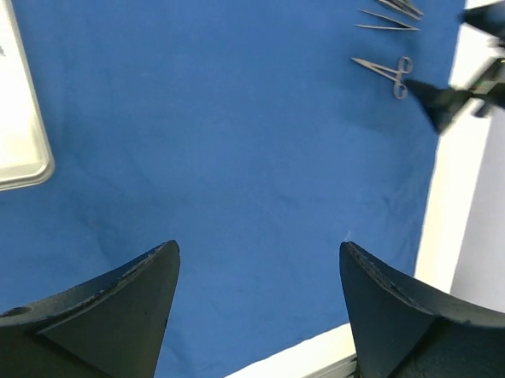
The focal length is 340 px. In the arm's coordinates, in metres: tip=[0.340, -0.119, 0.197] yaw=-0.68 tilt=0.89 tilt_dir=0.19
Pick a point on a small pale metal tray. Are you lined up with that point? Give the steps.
Small pale metal tray: pixel (27, 164)
Going straight down, the gripper lands at: (138, 188)
Gap right in the image ≈ -0.074 m
Gap up in the image ≈ 0.026 m
Image right, in the arm's axes = (cos(yaw), sin(yaw)) = (cos(-0.68), sin(-0.68)) = (0.778, -0.629)
Image up, in the arm's axes = (-sin(yaw), cos(yaw)) = (0.629, 0.778)
Move = gap right · image right + gap up · image up = -0.074 · (0.778, -0.629) + 0.026 · (0.629, 0.778) = (-0.041, 0.067) m
New position = tip + move = (0.340, -0.119) + (-0.041, 0.067) = (0.299, -0.052) m
Length of the move = √((-0.041)² + 0.067²) = 0.079 m
Lined up (within 0.02 m)? 0.079 ≥ 0.02, so no
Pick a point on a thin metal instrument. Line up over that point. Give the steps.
Thin metal instrument: pixel (405, 66)
Going straight down, the gripper lands at: (138, 188)
Gap right in the image ≈ 0.377 m
Gap up in the image ≈ 0.135 m
Image right, in the arm's axes = (cos(yaw), sin(yaw)) = (cos(-0.68), sin(-0.68)) = (0.778, -0.629)
Image up, in the arm's axes = (-sin(yaw), cos(yaw)) = (0.629, 0.778)
Move = gap right · image right + gap up · image up = 0.377 · (0.778, -0.629) + 0.135 · (0.629, 0.778) = (0.378, -0.132) m
New position = tip + move = (0.340, -0.119) + (0.378, -0.132) = (0.718, -0.251) m
Length of the move = √(0.378² + (-0.132)²) = 0.400 m
Lined up already (within 0.02 m)? 0.400 ≥ 0.02, so no
